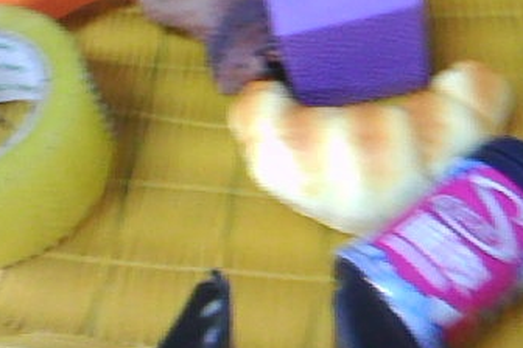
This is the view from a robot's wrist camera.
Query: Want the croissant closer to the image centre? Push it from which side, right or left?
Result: right
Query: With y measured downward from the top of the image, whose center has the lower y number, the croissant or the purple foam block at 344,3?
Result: the purple foam block
